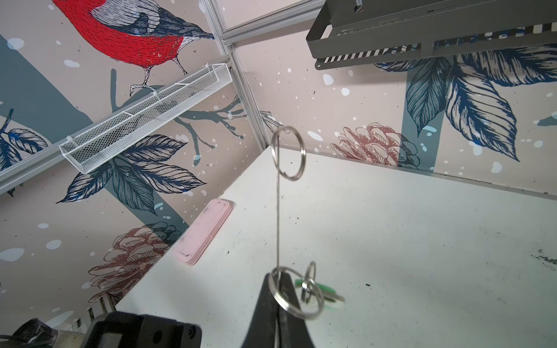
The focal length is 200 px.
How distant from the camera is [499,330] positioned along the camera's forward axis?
0.297m

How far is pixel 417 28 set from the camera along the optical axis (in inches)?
10.86

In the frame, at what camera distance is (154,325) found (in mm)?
129

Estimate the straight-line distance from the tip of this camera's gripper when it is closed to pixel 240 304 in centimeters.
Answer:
42.1

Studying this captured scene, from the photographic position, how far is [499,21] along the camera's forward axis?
0.235 metres

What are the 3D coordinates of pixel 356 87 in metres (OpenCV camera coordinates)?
(0.221, -0.219, 0.549)

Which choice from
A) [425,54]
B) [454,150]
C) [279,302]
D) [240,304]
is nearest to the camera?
[279,302]

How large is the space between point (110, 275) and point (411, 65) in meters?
0.960

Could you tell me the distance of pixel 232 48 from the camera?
70.6cm

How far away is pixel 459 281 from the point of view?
0.351 m

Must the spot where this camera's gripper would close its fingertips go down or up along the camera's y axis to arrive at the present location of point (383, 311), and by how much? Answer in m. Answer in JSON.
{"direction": "down", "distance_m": 0.189}

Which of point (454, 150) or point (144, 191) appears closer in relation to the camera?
point (454, 150)

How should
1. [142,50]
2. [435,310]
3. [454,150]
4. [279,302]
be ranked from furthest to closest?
[142,50] → [454,150] → [435,310] → [279,302]

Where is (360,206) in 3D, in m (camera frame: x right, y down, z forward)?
(0.220, 0.089, 0.521)

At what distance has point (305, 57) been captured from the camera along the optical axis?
582mm

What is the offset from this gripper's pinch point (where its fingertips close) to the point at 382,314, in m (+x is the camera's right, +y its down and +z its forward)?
(0.189, 0.192, 0.257)

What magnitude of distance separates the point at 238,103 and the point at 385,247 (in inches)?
27.08

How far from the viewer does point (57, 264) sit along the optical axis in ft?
1.600

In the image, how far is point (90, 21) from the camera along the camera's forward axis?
454mm

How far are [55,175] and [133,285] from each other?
378 millimetres

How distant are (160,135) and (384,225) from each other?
2.223 ft

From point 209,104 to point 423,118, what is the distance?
66.4cm

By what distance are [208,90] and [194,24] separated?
0.202m

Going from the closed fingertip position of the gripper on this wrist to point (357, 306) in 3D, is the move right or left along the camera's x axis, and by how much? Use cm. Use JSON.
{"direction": "right", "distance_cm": 15.2}

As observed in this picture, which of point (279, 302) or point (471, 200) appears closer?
point (279, 302)

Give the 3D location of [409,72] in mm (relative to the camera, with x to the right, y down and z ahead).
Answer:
(307, -215, 456)

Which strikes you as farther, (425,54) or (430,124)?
(430,124)
